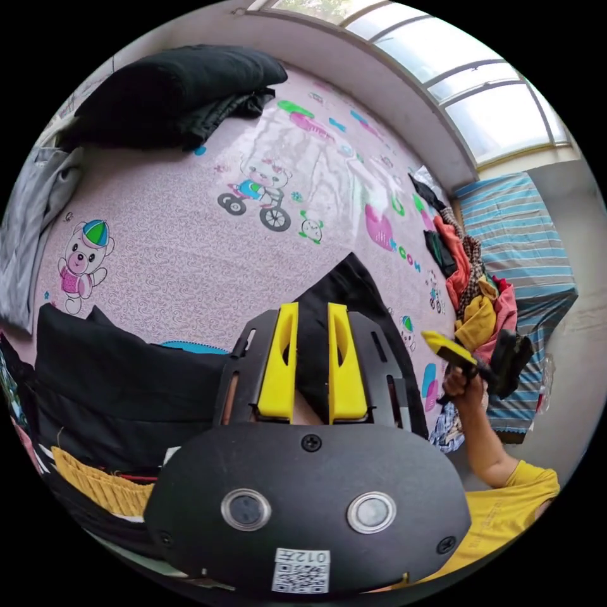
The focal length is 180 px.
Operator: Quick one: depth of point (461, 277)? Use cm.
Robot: about 75.3 centimetres
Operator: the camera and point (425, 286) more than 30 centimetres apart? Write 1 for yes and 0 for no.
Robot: 1
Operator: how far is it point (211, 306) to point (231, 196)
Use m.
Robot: about 0.200 metres
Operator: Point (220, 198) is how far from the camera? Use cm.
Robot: about 25.9 centimetres
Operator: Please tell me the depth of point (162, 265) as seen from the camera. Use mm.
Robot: about 205 millimetres
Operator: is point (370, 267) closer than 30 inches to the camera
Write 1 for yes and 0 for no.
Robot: 1
